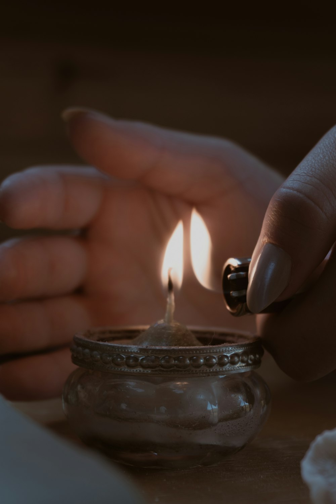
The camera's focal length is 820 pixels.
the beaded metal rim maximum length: 0.051 m
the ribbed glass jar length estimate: 0.054 m
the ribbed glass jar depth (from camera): 0.212 m
